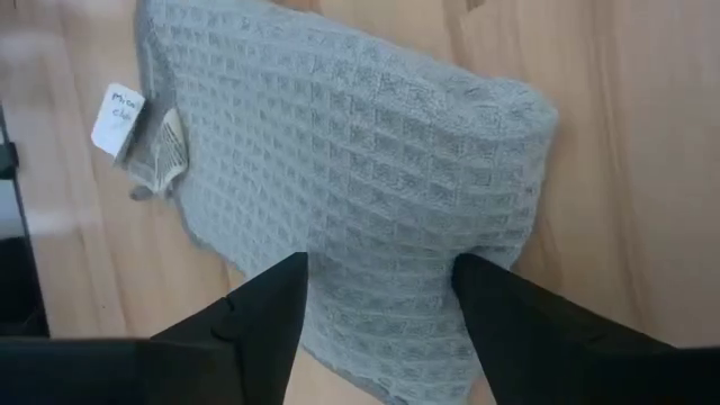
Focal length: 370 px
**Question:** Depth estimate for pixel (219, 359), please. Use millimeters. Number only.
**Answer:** 49

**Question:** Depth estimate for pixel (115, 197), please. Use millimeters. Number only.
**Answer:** 240

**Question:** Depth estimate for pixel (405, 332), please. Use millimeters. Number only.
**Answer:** 114

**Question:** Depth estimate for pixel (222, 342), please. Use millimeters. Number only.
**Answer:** 55

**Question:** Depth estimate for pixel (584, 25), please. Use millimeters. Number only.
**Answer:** 88

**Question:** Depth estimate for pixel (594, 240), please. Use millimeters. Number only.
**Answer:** 93

